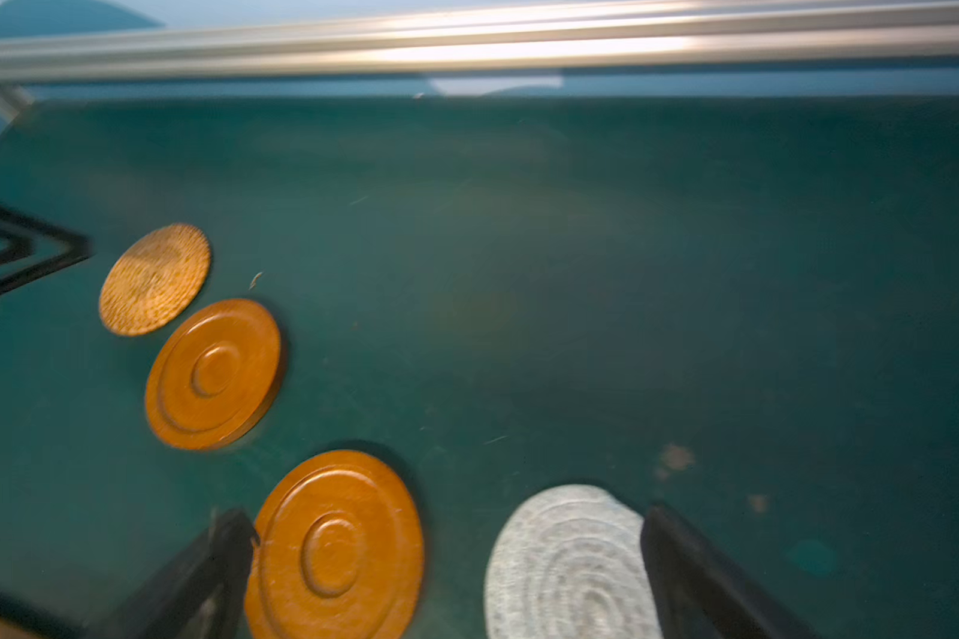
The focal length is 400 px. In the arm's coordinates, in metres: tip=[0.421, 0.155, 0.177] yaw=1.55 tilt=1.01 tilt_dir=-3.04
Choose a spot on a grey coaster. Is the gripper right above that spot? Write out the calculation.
Grey coaster: pixel (561, 582)
Where the gripper would land: (485, 542)
Offset right in the image ≈ 0.038 m
Offset up in the image ≈ -0.017 m
Image right, in the arm's axes = (cos(yaw), sin(yaw)) = (cos(1.55), sin(1.55)) = (0.021, 1.000)
Image up, in the arm's axes = (-sin(yaw), cos(yaw)) = (-1.000, 0.021)
Move = offset right × image right + offset up × image up = 0.038 × (0.021, 1.000) + (-0.017) × (-1.000, 0.021) = (0.018, 0.038) m
Goal = tip + move = (0.421, 0.155) + (0.018, 0.038) = (0.439, 0.193) m
Distance to move = √(0.018² + 0.038²) = 0.042 m
Lined up (within 0.02 m)? 0.042 ≥ 0.02, so no
